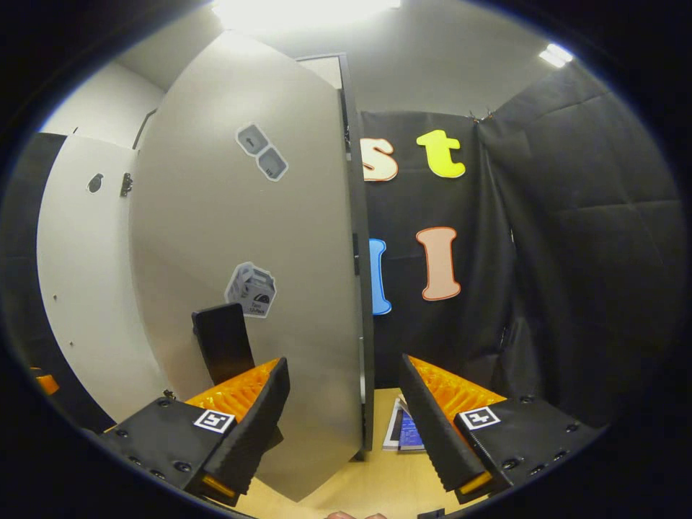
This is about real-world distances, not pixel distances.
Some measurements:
How much is the distance from the spot at (406, 177) to the spot at (481, 179)?
=> Roughly 13.8 inches.
Guess how far the spot at (406, 177) is from the lens.
=> Roughly 30.9 inches.
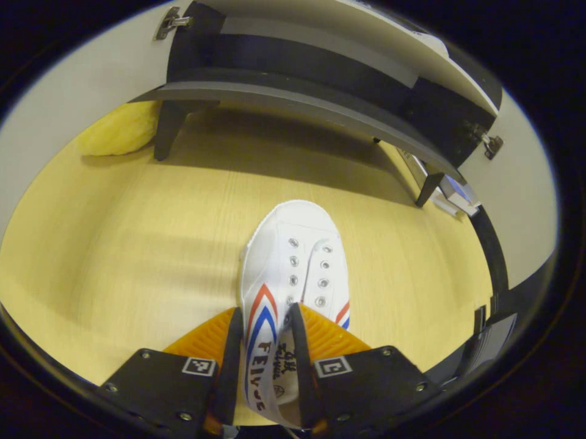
How much is the distance from the spot at (223, 85) to the spot at (385, 239)?
=> Roughly 11.5 inches.
Guess how far the spot at (370, 228) is from the lens.
=> Roughly 10.1 inches.
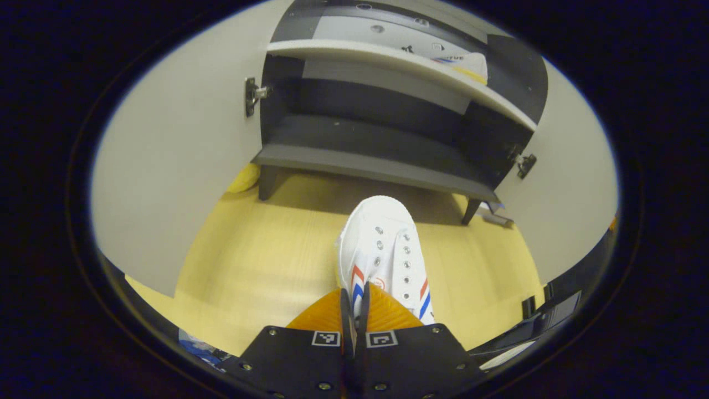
How much is the distance from the spot at (384, 154) to the spot at (333, 264)?
=> Roughly 8.3 inches.
Guess how far the spot at (404, 95) is from the lens.
=> Roughly 14.0 inches.
